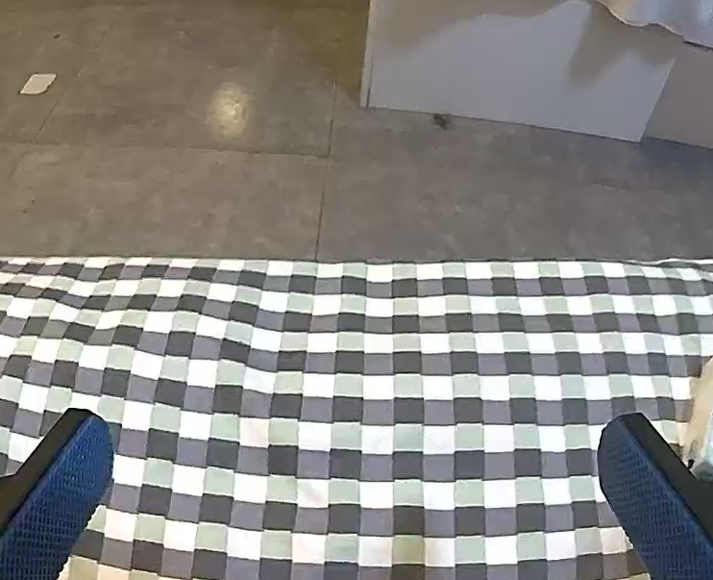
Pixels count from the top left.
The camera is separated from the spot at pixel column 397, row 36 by 0.998 m.
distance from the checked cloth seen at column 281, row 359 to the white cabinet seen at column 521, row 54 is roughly 0.982 m
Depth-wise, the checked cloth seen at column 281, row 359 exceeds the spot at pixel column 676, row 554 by 0.129 m.
